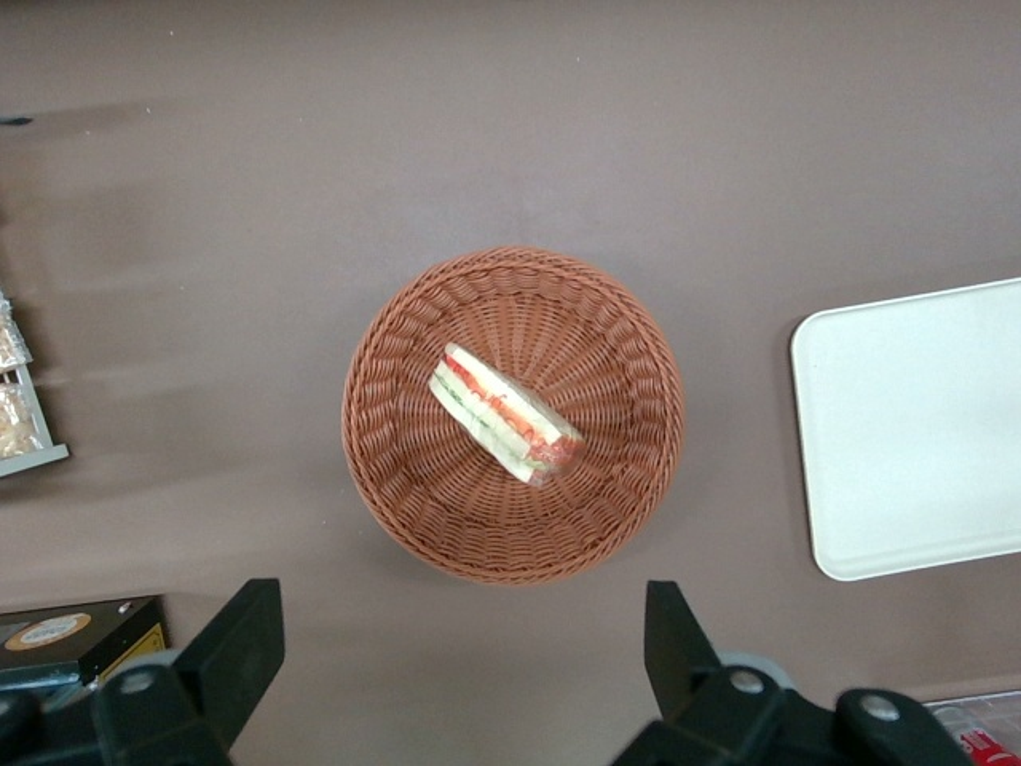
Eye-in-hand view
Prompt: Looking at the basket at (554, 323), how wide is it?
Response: 289 mm

